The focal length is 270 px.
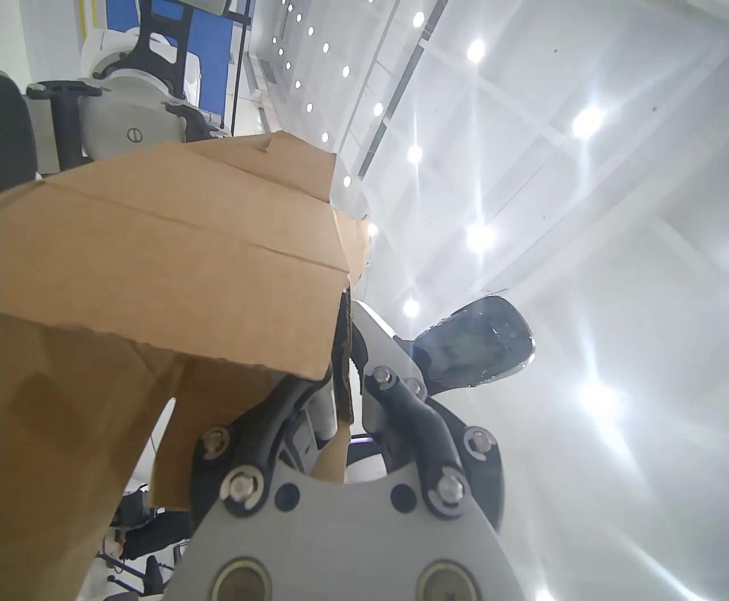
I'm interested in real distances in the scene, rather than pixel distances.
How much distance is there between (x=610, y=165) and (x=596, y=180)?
0.22 m

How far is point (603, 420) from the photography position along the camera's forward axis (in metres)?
3.21

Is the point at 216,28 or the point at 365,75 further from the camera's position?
the point at 365,75

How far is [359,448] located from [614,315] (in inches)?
173.96

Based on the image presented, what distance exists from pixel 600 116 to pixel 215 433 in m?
5.28

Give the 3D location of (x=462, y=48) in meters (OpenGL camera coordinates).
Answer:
(1.855, 4.190, -4.165)

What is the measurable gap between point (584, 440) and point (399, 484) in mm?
4741

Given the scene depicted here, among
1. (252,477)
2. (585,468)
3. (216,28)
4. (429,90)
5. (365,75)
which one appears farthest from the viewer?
(365,75)

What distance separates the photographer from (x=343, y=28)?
17.417 ft

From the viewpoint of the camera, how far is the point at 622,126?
3141 mm

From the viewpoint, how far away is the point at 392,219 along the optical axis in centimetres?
553.0

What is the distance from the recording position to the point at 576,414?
11.214 ft

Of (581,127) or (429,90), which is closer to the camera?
(581,127)

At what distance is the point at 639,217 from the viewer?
3139mm

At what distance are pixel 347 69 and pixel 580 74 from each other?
4.31 metres

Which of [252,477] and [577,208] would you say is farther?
[577,208]

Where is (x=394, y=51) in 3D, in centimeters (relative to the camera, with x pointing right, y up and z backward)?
(87.3, 475.8, -485.1)

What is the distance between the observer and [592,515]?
10.034 ft

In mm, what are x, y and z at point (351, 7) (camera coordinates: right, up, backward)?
(67, 5954, -5028)

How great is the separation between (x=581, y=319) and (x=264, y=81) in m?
9.18

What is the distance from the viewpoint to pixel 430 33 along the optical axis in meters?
4.41

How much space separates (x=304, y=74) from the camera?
6242 millimetres

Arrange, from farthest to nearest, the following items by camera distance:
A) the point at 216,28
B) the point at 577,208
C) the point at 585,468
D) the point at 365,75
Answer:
1. the point at 365,75
2. the point at 577,208
3. the point at 585,468
4. the point at 216,28
